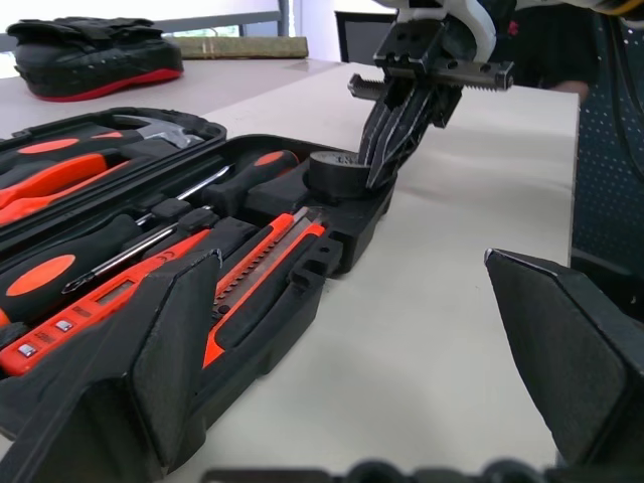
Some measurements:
Which is further off, point x=172, y=169 or point x=102, y=262?

point x=172, y=169

Distance, point x=550, y=279 to point x=102, y=262? Write numbers in words.

one hundred ninety-one millimetres

Can you tell how far point x=180, y=199 is from the camera? Write numbers in words.

two hundred thirty-five millimetres

For this image, determine the depth of point x=341, y=408. Write numbers in words.

one hundred forty-nine millimetres

If I drew a straight line from point x=180, y=199 to point x=341, y=408, how long would it be? Write numbers in words.

one hundred fifty-two millimetres

How far from the camera would you say point x=550, y=279 is? Write numbers in words.

seventy-seven millimetres

